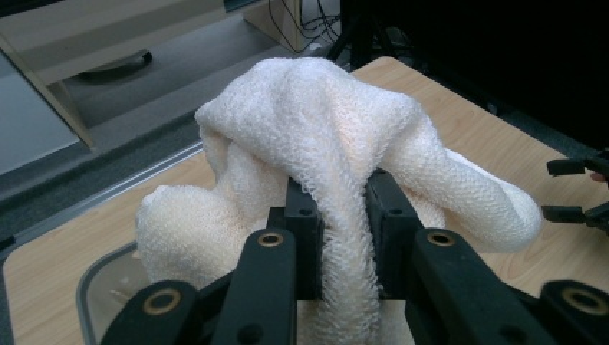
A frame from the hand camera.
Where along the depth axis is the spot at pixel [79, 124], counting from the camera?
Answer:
roughly 1.283 m
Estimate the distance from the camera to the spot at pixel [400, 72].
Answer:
roughly 0.671 m
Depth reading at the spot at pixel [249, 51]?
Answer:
roughly 1.772 m
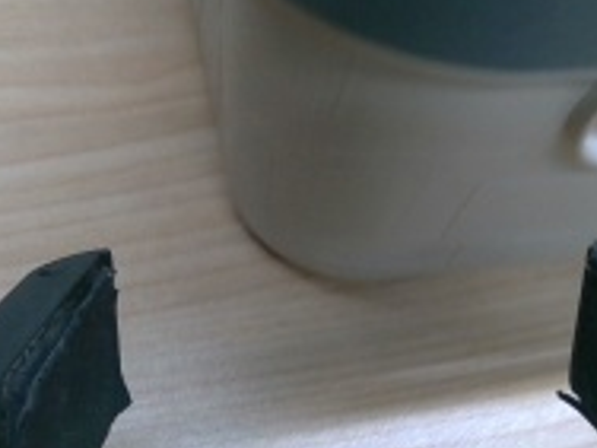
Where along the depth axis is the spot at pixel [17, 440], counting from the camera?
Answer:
roughly 0.066 m
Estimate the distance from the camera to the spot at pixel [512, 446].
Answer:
roughly 0.142 m
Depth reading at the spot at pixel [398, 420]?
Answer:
roughly 0.141 m
